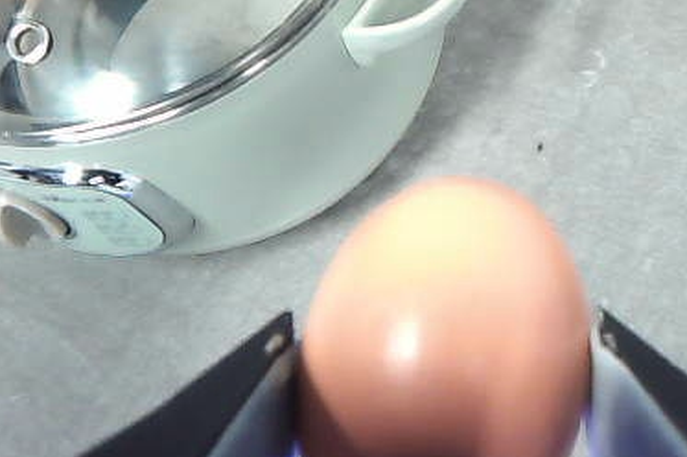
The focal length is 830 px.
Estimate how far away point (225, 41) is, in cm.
45.2
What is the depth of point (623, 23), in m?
0.44
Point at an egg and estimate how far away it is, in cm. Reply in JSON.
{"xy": [446, 378], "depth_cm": 10.2}
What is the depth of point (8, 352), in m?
0.41
